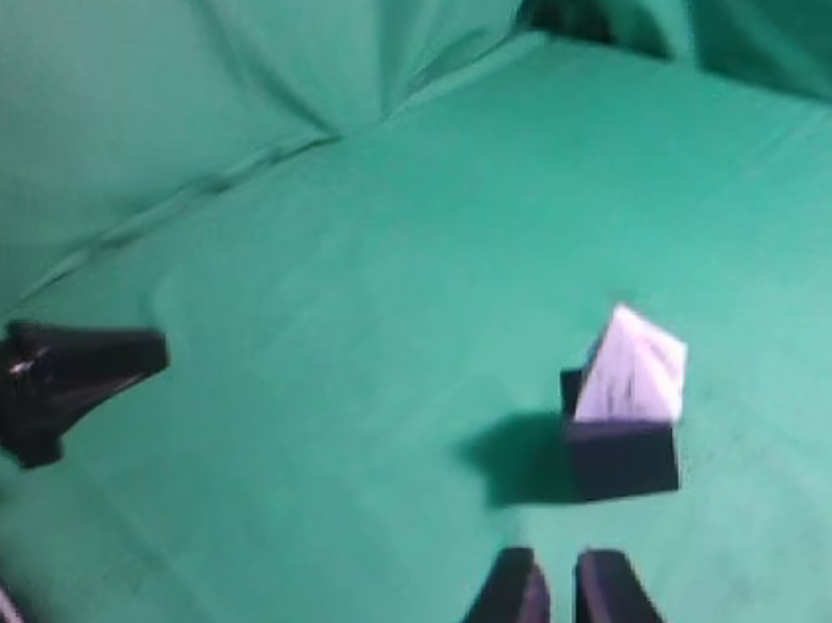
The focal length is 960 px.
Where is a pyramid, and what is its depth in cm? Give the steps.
Pixel: (635, 375)
Opposite edges: (627, 418), (638, 316)
Size in pixels = √((638 − 627)² + (418 − 316)²) = 103 px
True size ≈ 5.7 cm
Depth = focal length × true size ÷ size in pixels = 960 × 5.7 ÷ 103 = 53.1 cm
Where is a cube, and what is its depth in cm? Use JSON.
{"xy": [622, 456], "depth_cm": 54.2}
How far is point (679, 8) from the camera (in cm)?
96.0
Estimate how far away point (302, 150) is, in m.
0.950
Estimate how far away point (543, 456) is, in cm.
60.0
